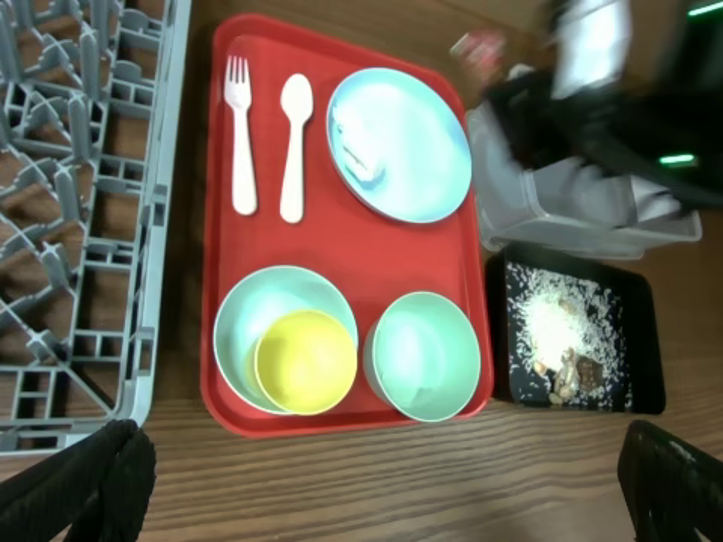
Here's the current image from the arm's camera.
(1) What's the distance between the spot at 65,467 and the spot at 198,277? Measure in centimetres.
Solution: 35.8 cm
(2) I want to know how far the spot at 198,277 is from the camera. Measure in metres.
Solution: 0.420 m
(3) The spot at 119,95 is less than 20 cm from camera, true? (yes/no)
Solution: No
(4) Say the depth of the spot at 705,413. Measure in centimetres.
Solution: 68.0 cm
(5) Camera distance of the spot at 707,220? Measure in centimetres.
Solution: 81.5 cm
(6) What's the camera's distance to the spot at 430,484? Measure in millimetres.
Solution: 465 mm
